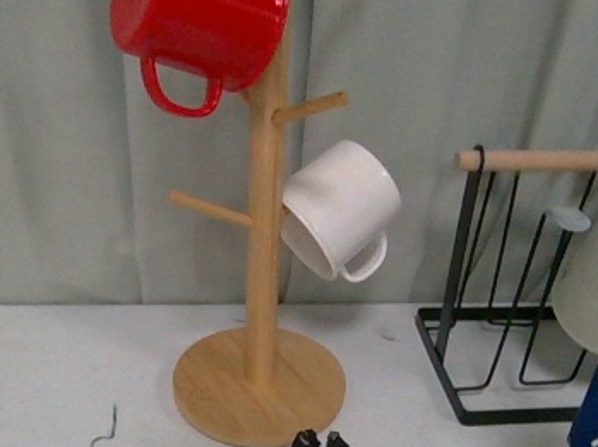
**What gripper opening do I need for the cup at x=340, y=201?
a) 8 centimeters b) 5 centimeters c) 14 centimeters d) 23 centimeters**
a

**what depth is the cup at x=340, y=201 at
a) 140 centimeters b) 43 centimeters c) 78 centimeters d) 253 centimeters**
b

